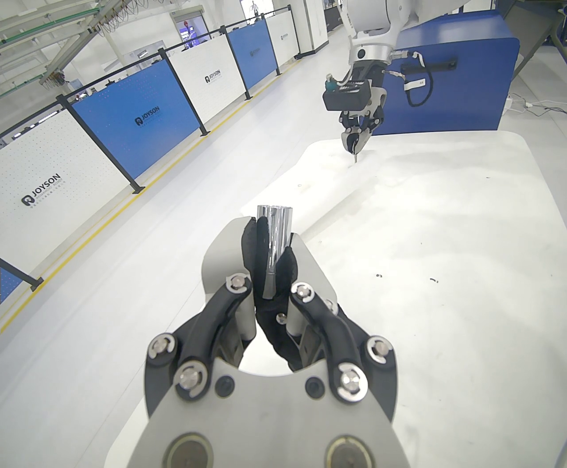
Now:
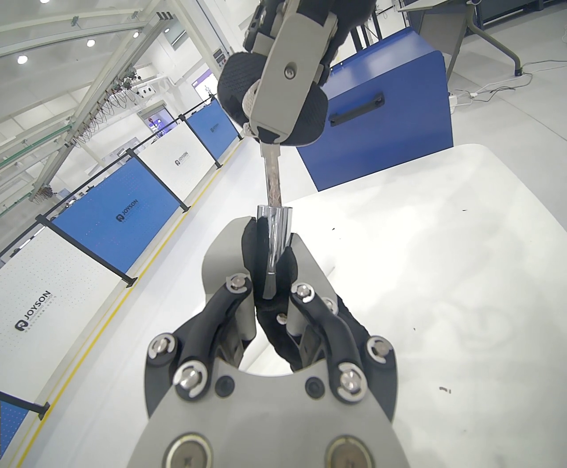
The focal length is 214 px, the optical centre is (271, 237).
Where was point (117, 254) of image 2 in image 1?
[130, 158]
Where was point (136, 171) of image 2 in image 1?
[159, 78]
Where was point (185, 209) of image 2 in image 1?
[204, 133]
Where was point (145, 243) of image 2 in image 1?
[158, 155]
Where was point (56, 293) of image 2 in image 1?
[66, 179]
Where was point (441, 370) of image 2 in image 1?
[434, 271]
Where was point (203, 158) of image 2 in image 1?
[235, 84]
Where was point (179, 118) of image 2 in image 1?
[216, 31]
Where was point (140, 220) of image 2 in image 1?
[157, 130]
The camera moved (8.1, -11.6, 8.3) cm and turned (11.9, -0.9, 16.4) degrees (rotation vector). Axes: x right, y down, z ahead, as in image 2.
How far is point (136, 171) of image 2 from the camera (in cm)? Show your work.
Same point in image 1: (159, 78)
Lens distortion: too large to triangulate
Depth by eye ≈ 296.7 cm
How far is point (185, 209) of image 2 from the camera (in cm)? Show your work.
Same point in image 1: (204, 133)
Lens distortion: small
With the camera's turn undone = (204, 133) rotated by (-11.9, 0.9, -16.4) degrees = (193, 204)
Parallax in x = 193 - 185 = 8 px, too small to triangulate
Depth by eye ≈ 356.5 cm
